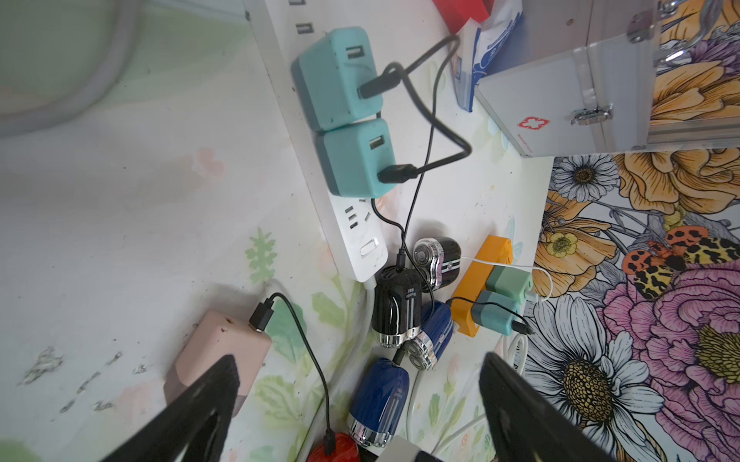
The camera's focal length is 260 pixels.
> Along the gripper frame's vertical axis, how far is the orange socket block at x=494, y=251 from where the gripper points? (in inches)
Go 5.1 inches down.
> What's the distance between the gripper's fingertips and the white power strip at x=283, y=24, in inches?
About 6.9 inches straight-line.
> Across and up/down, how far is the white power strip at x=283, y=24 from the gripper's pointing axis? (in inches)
Move the gripper 1.8 inches to the left and 4.6 inches up.
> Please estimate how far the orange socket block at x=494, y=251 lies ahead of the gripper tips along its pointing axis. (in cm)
27.9 centimeters along the approach axis.
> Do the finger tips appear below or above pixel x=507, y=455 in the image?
In the image, the finger tips are above pixel x=507, y=455.
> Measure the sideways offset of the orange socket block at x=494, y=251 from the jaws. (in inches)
Best guess: 8.1 inches to the right.
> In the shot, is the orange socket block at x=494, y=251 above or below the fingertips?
In the shot, the orange socket block at x=494, y=251 is above the fingertips.
